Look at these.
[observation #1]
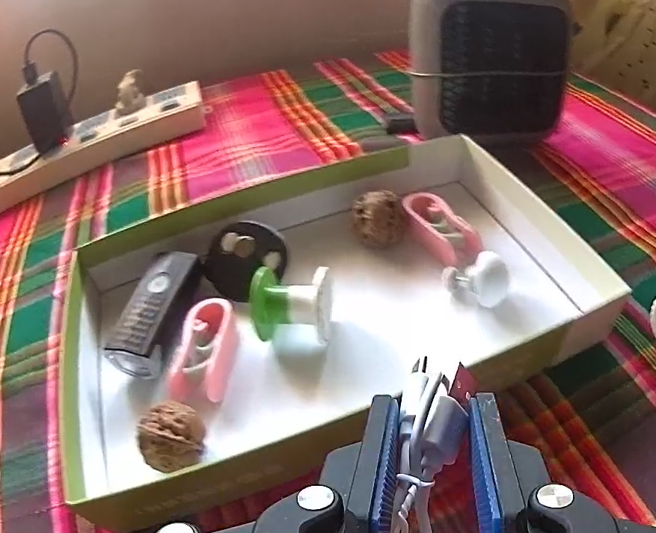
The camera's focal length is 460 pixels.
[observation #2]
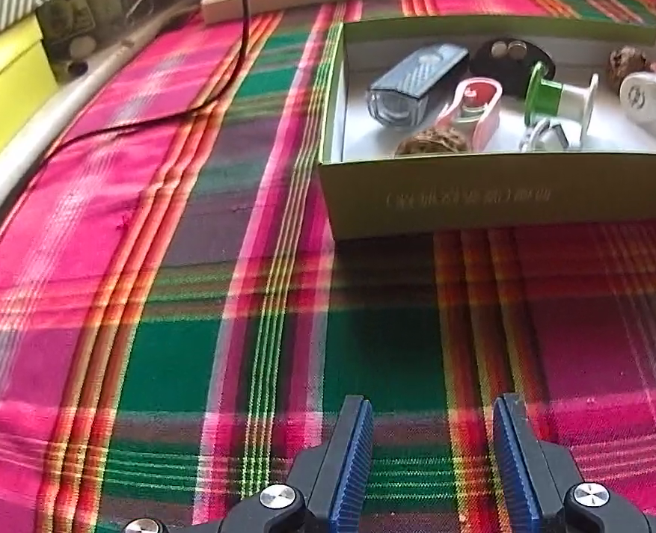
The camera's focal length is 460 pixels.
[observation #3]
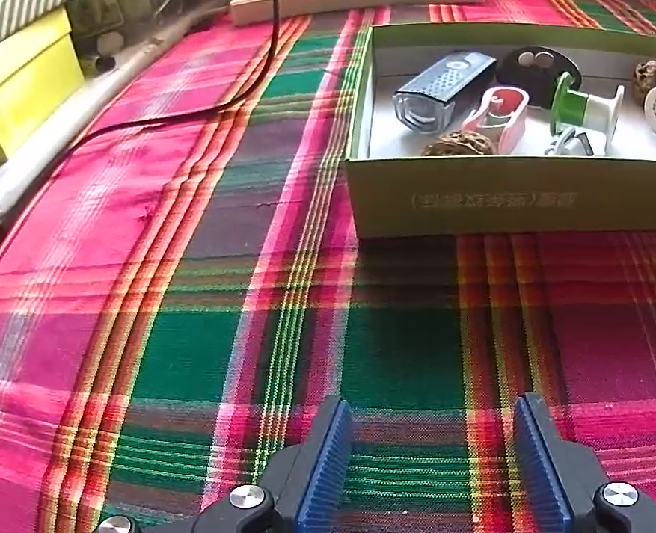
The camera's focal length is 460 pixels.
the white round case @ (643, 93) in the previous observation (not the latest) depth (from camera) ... 7.2 inches.
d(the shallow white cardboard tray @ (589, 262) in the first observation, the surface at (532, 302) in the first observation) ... 1.4 inches.
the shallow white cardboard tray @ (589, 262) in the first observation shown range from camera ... 7.4 inches.
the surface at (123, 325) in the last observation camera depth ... 6.7 inches.
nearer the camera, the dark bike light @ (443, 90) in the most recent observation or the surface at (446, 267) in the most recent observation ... The surface at (446, 267) in the most recent observation.
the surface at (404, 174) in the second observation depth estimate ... 5.9 inches.
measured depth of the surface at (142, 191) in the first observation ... 13.0 inches.
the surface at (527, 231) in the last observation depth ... 6.3 inches.
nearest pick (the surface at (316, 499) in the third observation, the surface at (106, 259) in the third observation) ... The surface at (316, 499) in the third observation.
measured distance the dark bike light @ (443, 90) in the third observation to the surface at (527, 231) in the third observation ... 3.2 inches.
